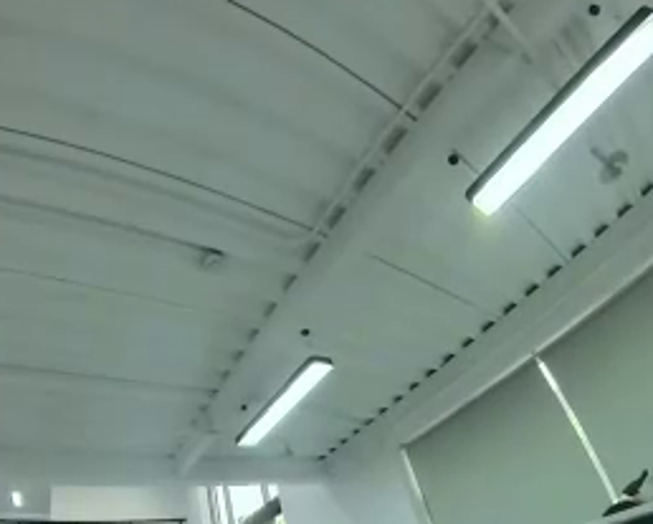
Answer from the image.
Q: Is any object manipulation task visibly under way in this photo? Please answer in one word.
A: No
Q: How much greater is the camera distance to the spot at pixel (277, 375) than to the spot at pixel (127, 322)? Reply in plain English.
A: Roughly 2.8 ft.
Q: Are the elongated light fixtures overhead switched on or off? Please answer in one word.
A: On
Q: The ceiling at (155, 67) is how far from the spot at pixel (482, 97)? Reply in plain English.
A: 4.8 ft
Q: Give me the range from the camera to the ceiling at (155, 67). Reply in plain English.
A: Somewhere near 5.2 ft.
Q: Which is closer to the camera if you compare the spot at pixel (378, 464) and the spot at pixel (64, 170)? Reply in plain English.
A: Looks like the spot at pixel (64, 170).
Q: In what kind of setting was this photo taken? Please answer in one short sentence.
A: The photo was taken indoors, looking up in a room.
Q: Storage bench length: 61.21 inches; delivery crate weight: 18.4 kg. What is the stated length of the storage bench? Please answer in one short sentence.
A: The stated length of the storage bench is 61.21 inches.
